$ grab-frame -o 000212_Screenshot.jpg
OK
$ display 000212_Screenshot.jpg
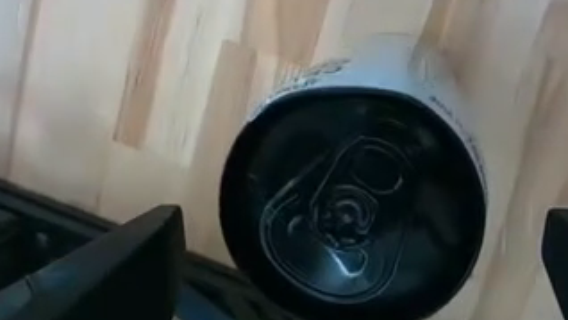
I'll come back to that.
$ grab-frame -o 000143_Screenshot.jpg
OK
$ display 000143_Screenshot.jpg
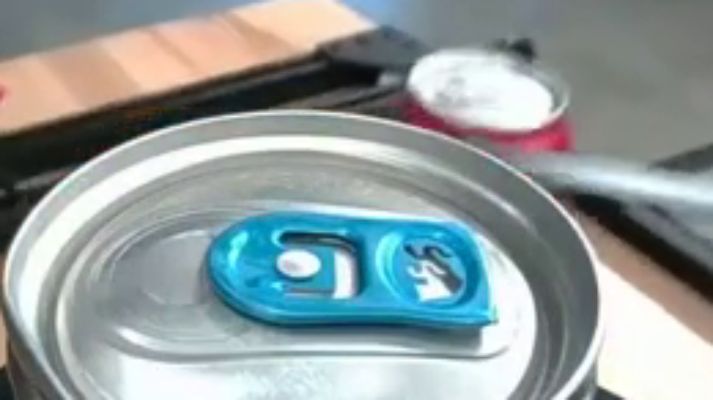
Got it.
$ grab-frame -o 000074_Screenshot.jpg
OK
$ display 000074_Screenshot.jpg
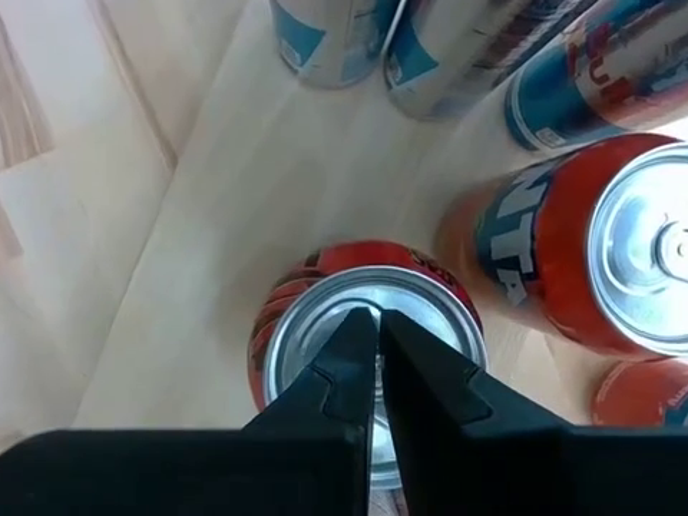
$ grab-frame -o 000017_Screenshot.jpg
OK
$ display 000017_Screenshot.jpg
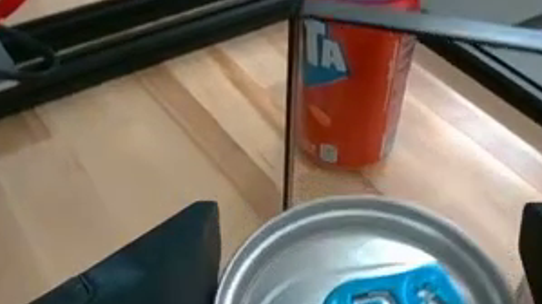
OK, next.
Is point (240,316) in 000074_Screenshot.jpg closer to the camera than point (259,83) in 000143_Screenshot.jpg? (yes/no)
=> yes
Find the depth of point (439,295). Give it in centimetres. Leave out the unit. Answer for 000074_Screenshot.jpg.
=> 12.0
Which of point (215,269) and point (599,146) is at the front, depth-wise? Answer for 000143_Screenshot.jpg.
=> point (215,269)
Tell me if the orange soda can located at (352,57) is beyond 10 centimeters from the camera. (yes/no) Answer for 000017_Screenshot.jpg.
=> yes
